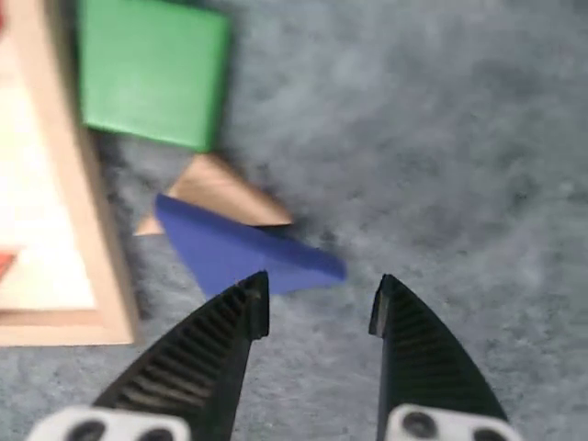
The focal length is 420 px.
Query: Is the distance from the camera to the point at (232, 344) smaller than the distance from the camera to the small tan triangle @ (221, 187)? (Y/N)
Result: Y
Query: Length of the straight line joining the point at (232, 344) and the small tan triangle @ (221, 187) in cm?
Result: 4.8
Query: What's the distance between the point at (438, 201) and the point at (150, 181) in cm?
Result: 9.1
Query: Need depth of the point at (172, 306) from the camera. Measure in cm.
Result: 15.5
Query: How much distance separates the camera from the point at (170, 411) in cm?
Result: 7.7
Query: Depth estimate for the point at (438, 201), please. Measure in cm.
Result: 13.0
Query: How far do you reckon the point at (172, 306) is from the point at (28, 178) in cm?
Result: 6.4
Query: What is the direct line distance between the point at (170, 411) and the point at (209, 406) in cm?
Result: 0.7
